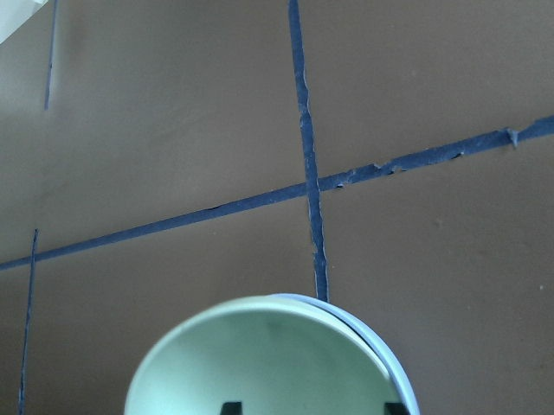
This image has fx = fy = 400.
Question: Guess how far the green bowl seen at (x=269, y=364) is from the lens. Give it in m. Reply in plain English. It may not be in the frame, in which case answer 'not visible'.
Answer: Approximately 0.25 meters.

Question: What's the camera's distance to the point at (x=5, y=259)? Give it in m. Reply in plain English.
Answer: It's roughly 0.55 meters from the lens.

